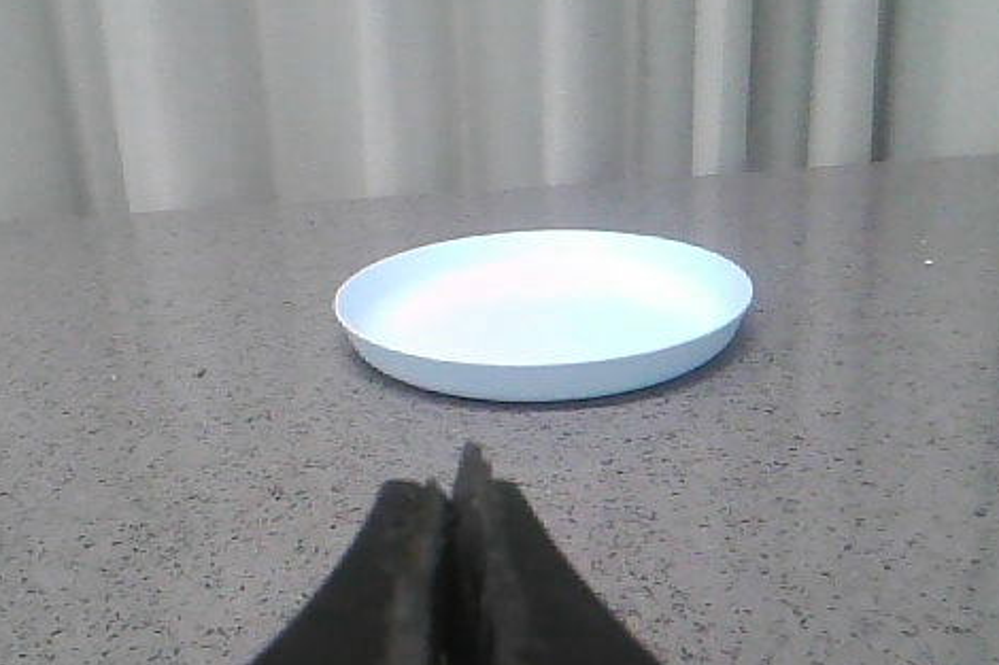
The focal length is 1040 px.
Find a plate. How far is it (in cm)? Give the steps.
Location: (517, 313)
Opposite edges: (336, 315), (742, 315)
Size in the image = 742 − 336 = 406 px
True size ≈ 17.6 cm
Depth = focal length × true size / size in the image = 1040 × 17.6 / 406 = 45.1 cm
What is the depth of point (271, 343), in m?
0.485
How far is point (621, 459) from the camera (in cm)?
35.6
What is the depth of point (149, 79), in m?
0.717
